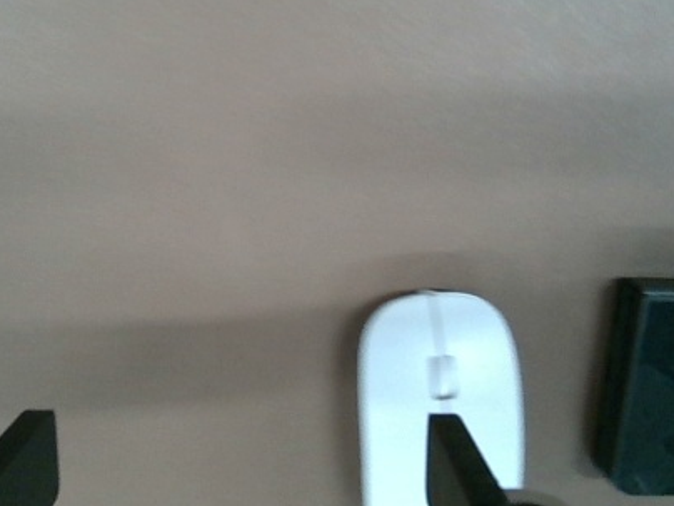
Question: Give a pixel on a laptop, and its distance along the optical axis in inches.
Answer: The camera can't see the laptop from here.

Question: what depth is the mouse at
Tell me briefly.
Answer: Roughly 9.1 inches.

